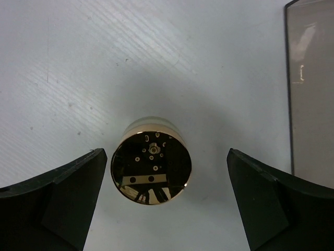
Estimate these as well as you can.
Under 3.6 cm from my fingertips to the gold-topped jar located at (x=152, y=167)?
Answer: Yes
